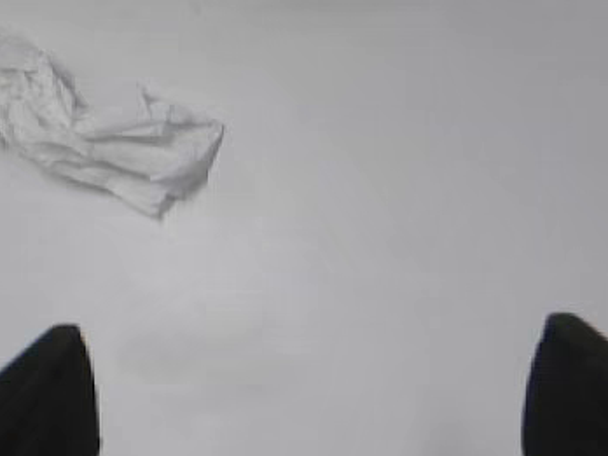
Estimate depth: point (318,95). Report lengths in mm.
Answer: ~322mm
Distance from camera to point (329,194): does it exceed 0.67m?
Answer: Nope
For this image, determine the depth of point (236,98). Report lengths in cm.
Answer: ~32.6cm
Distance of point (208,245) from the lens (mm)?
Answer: ~311mm
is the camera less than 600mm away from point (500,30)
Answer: Yep
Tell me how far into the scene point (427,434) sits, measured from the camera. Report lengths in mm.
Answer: ~285mm
